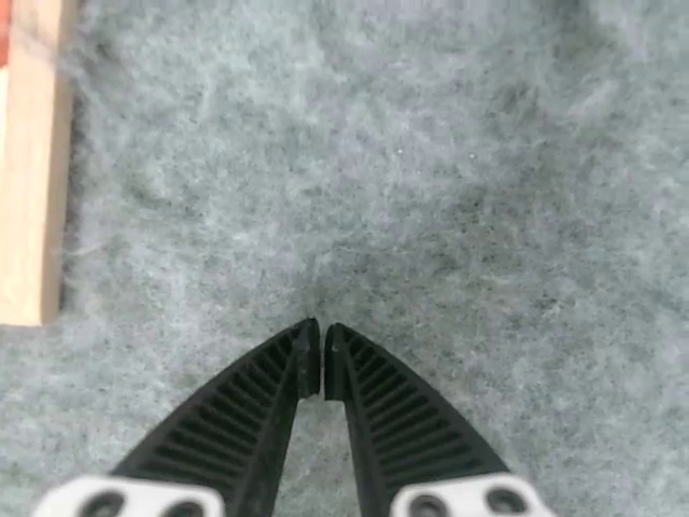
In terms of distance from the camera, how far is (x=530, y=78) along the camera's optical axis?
0.123 m

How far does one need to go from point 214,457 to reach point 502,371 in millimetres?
80

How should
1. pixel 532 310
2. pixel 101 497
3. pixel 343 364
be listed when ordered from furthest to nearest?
pixel 532 310, pixel 343 364, pixel 101 497

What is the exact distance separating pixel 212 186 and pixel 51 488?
0.087 m

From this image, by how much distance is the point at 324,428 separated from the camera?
0.417 feet

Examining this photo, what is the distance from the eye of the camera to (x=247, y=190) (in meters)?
0.121

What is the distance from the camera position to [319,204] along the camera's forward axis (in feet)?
0.402

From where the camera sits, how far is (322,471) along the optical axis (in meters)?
0.127

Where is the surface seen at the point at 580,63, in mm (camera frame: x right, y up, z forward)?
(61, 48, 123)

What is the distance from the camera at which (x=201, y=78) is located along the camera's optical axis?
0.382 ft

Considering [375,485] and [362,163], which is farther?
[362,163]

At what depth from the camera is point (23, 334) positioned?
0.120m

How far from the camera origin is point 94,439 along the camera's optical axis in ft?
0.407

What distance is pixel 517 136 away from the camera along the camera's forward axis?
12.4 cm

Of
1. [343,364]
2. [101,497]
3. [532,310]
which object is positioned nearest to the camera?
[101,497]

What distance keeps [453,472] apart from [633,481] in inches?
3.59

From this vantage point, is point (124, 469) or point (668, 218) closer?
point (124, 469)

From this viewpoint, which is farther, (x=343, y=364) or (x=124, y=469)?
(x=343, y=364)

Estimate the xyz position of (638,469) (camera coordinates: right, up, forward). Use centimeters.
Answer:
(8.5, -6.1, 13.9)

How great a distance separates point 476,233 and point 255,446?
0.247 feet

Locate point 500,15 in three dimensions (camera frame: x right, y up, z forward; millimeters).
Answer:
(39, 58, 120)

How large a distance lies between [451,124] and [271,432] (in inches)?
3.28

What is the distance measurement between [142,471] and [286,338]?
4.2 centimetres
